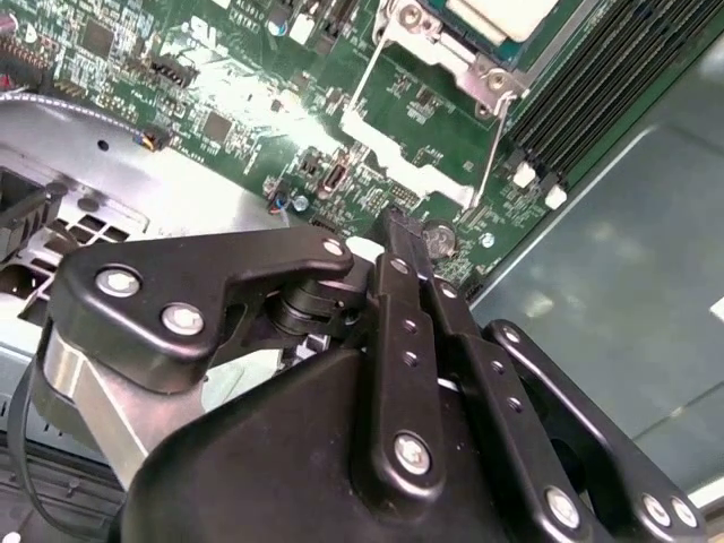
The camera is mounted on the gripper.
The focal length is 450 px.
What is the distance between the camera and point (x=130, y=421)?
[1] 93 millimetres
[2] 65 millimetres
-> 2
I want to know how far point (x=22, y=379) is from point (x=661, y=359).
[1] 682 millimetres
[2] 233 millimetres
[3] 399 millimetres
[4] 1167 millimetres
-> 2
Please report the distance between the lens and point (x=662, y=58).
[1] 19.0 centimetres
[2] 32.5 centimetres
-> 1
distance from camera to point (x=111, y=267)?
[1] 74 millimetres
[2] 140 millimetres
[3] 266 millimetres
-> 1
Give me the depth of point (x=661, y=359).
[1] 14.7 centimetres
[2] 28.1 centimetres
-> 1
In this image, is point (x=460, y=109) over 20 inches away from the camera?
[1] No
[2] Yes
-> 1
